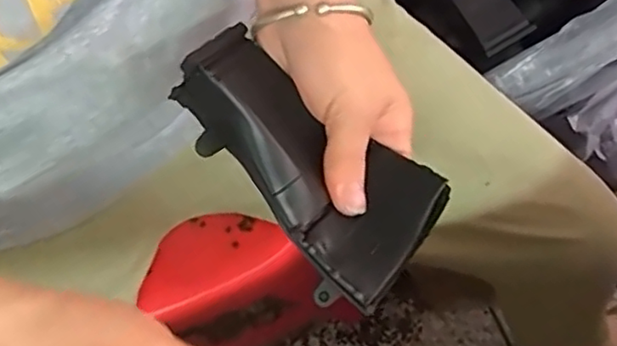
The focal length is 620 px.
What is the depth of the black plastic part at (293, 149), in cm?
29.7
